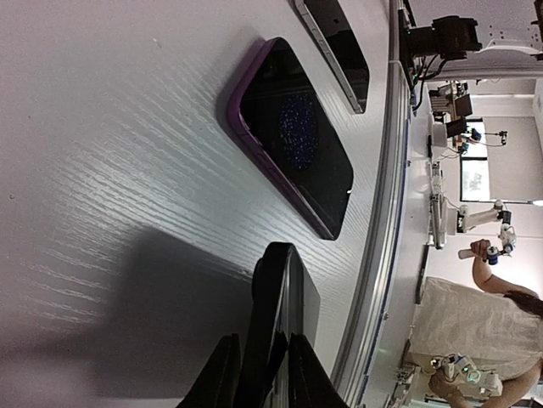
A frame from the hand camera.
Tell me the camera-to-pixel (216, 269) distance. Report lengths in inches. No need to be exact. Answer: 5 inches
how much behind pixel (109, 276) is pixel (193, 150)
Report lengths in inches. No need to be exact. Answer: 1 inch
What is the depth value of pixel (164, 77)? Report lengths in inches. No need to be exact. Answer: 4 inches
